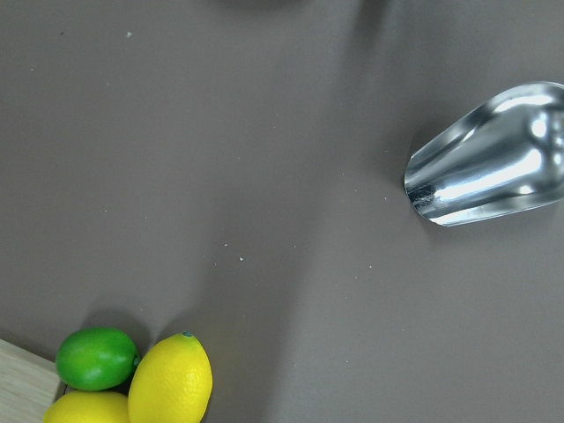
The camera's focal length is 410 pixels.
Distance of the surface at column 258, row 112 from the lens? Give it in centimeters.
38.5

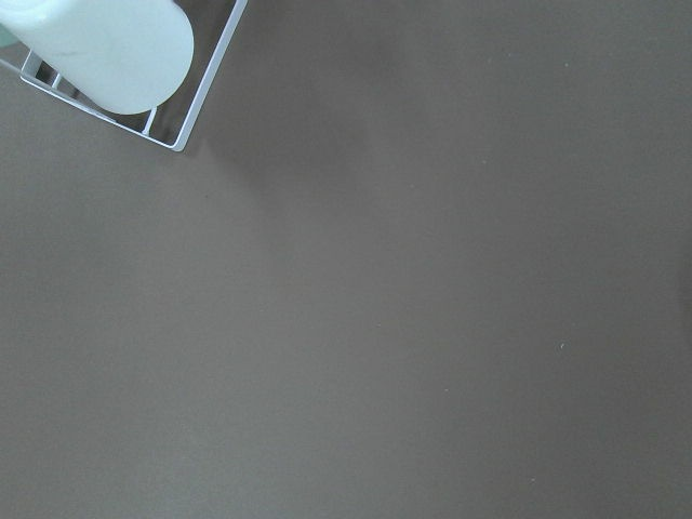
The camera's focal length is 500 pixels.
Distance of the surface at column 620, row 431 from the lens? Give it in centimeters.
36.5

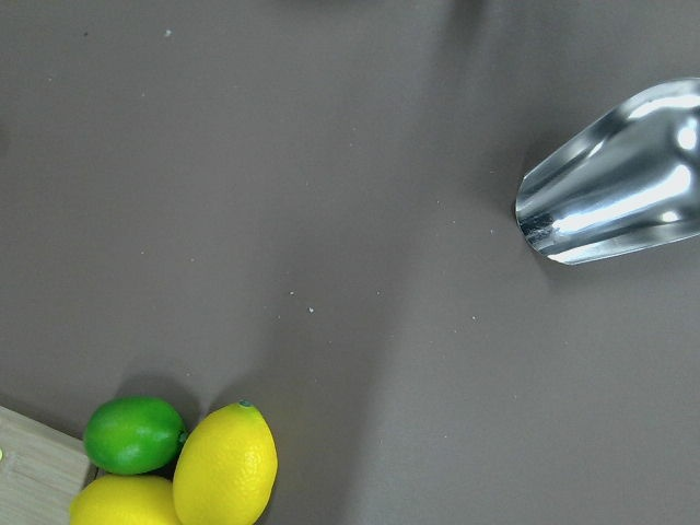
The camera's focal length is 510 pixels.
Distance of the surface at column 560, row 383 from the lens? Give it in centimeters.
35.4

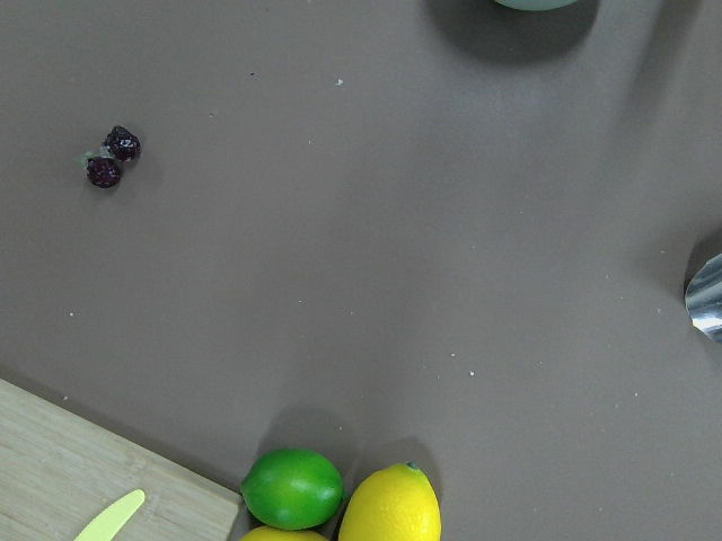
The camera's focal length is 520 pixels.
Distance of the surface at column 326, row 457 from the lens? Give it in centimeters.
39.8

